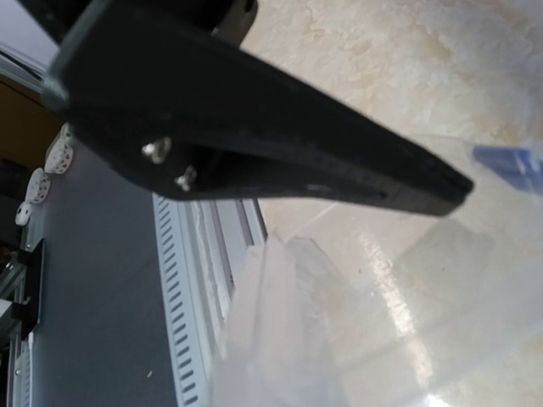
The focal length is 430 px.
distance from camera to pixel [516, 277]: 20.3 centimeters
pixel [367, 212] depth from viewpoint: 28.0 centimeters
estimated depth of pixel [108, 331]: 44.8 centimeters
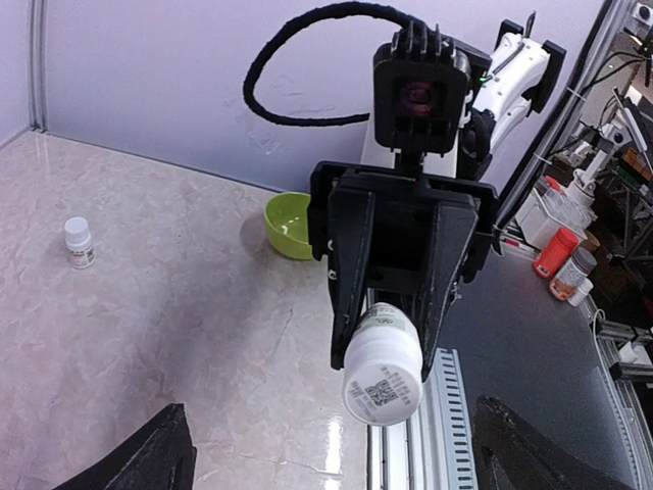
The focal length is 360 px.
distance from camera to pixel [382, 75]: 11.8 centimeters
pixel [455, 455] depth from viewpoint: 33.6 centimeters
estimated depth of pixel [268, 448]: 29.7 centimeters
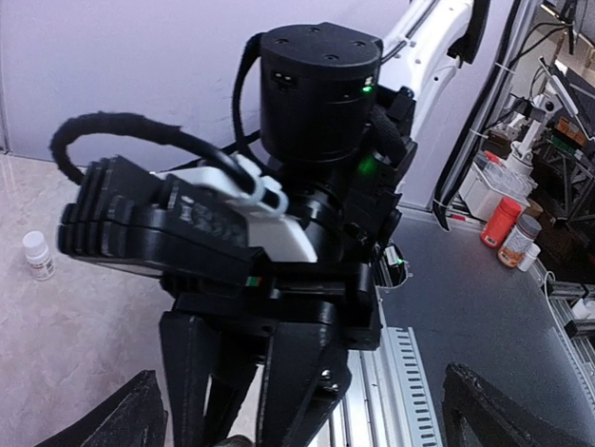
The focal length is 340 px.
distance from camera to pixel [284, 48]: 13.2 centimeters
pixel [518, 153] depth from viewpoint: 107.9 centimeters
estimated depth of pixel [77, 66]: 49.9 centimeters
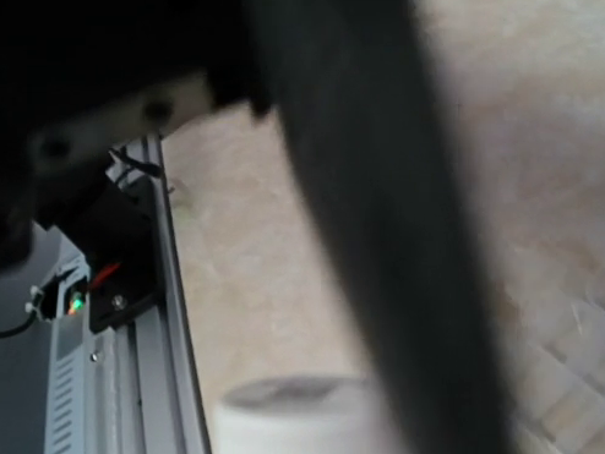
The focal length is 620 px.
distance from camera to pixel [217, 312]: 43.4 centimeters
pixel [604, 280] depth from viewpoint: 29.9 centimeters
estimated depth of pixel [3, 231]: 9.9 centimeters
